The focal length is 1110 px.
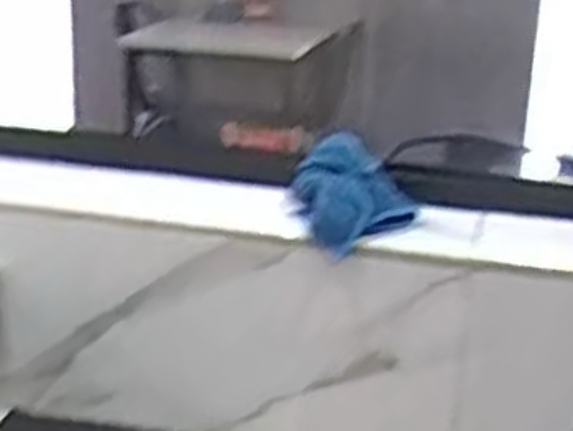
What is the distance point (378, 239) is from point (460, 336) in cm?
10.5

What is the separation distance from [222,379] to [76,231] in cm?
18.5

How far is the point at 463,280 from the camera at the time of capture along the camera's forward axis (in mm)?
906

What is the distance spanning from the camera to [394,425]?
94.8cm

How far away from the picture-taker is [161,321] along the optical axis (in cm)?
96.6

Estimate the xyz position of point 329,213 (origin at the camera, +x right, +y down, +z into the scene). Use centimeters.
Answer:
(3.5, -0.1, 91.9)

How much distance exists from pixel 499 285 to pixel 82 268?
1.221ft

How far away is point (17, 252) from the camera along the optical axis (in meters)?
0.994

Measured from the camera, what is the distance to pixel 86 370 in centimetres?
97.7

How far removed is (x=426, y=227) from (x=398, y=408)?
15.6 centimetres

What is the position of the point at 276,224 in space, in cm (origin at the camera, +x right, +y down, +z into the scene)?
(-0.9, 0.9, 97.6)

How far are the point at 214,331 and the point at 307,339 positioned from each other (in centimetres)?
8.3

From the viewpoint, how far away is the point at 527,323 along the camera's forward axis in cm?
89.9

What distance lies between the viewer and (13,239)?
0.990 metres

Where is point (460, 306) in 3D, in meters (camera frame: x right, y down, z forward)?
(0.143, 0.075, 0.911)

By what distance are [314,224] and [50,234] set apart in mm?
246

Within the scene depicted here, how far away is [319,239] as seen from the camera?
0.910 metres

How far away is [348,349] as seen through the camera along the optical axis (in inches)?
36.93
